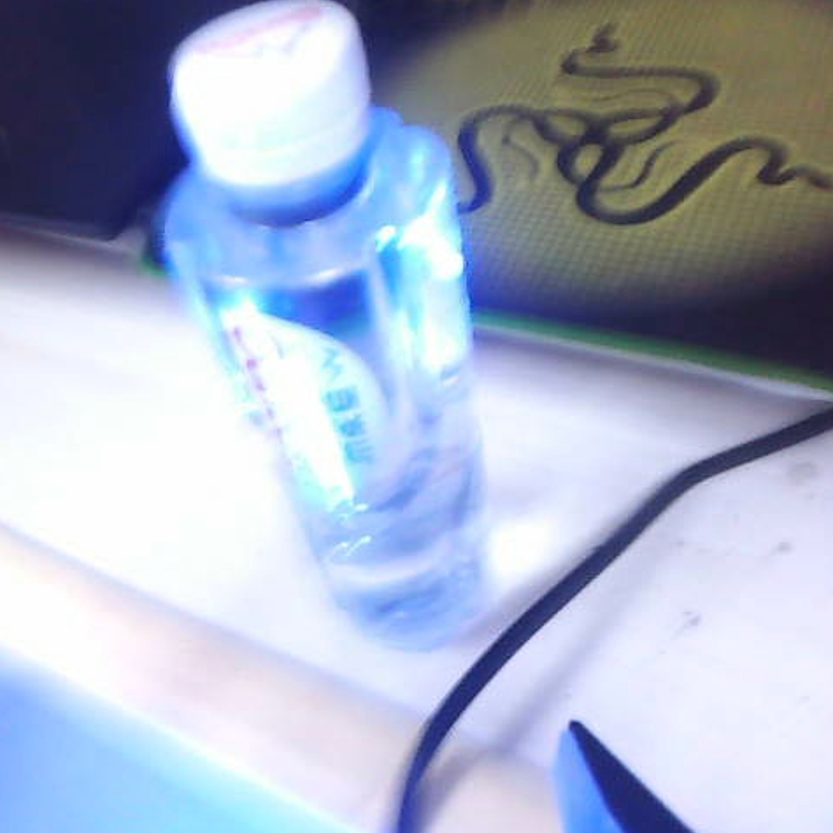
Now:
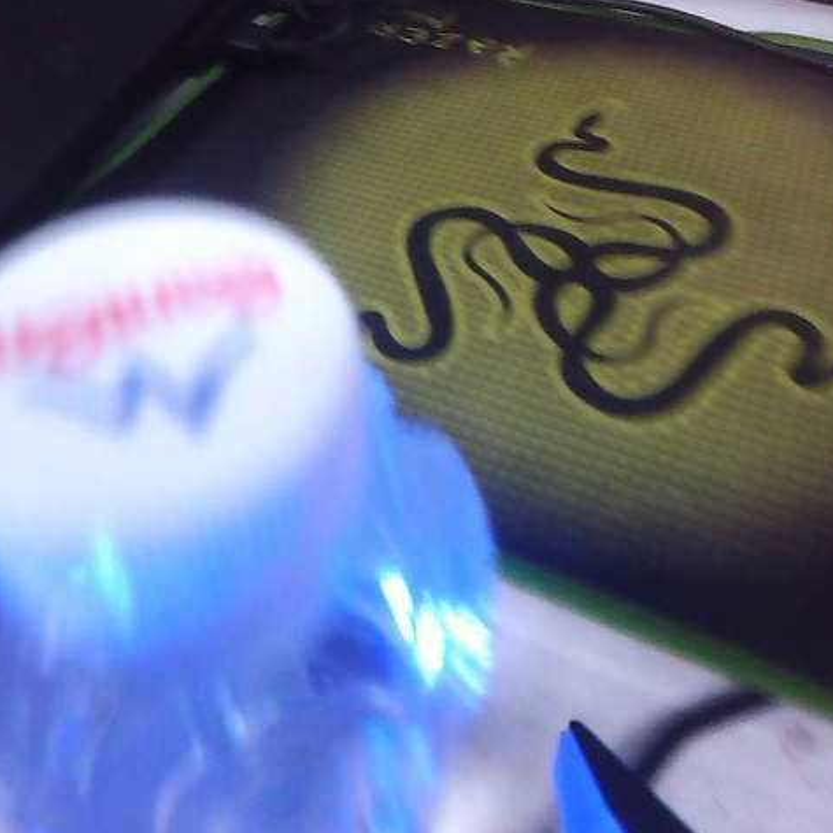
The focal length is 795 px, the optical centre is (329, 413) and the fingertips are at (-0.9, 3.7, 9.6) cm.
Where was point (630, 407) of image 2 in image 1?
[629, 218]
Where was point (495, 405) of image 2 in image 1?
[524, 230]
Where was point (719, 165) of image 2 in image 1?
[711, 44]
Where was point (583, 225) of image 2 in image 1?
[598, 103]
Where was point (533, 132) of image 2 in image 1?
[560, 45]
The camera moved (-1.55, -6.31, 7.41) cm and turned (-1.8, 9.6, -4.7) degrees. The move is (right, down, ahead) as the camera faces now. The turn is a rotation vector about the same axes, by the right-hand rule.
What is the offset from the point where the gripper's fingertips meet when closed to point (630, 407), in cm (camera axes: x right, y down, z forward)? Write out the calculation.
In image 1: (629, 218)
Lens distortion: small
Without the rotation = (629, 218) rotated by (1.8, -9.6, 4.7) degrees = (501, 220)
Disparity in y = 220 - 407 = -187 px
Pixels from centre = 220 - 413 = -193 px
Depth = (focal length × move down - pixels from centre × move ahead) / disparity = (795 × (-6.31) - (-193) × 7.41) / (-187) = (-5016.45 - (-1430.13)) / (-187) = -3586.32 / (-187) = 19.2 cm
Right of the camera = (x - centre x) × depth / focal length = (630 - 329) × 19.2 / 795 = 7.3 cm
Down from the camera = (y - centre y) × depth / focal length = (407 - 413) × 19.2 / 795 = -0.1 cm
Offset = (right, down, depth) - fingertips = (7.3, -0.1, 19.2) - (-0.9, 3.7, 9.6) = (8.2, -3.8, 9.6) cm
If I closed now, would that point be between the fingertips? no
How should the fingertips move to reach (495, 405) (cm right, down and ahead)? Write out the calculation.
In image 1: (524, 230)
Lens distortion: small
Without the rotation = (524, 230) rotated by (1.8, -9.6, 4.7) degrees = (403, 220)
Disparity in y = 220 - 405 = -185 px
Pixels from centre = 220 - 413 = -193 px
Depth = (focal length × move down - pixels from centre × move ahead) / disparity = (795 × (-6.31) - (-193) × 7.41) / (-185) = (-5016.45 - (-1430.13)) / (-185) = -3586.32 / (-185) = 19.4 cm
Right of the camera = (x - centre x) × depth / focal length = (495 - 329) × 19.4 / 795 = 4.1 cm
Down from the camera = (y - centre y) × depth / focal length = (405 - 413) × 19.4 / 795 = -0.2 cm
Offset = (right, down, depth) - fingertips = (4.1, -0.2, 19.4) - (-0.9, 3.7, 9.6) = (5.0, -3.9, 9.8) cm
If I closed now, would that point be between the fingertips? no
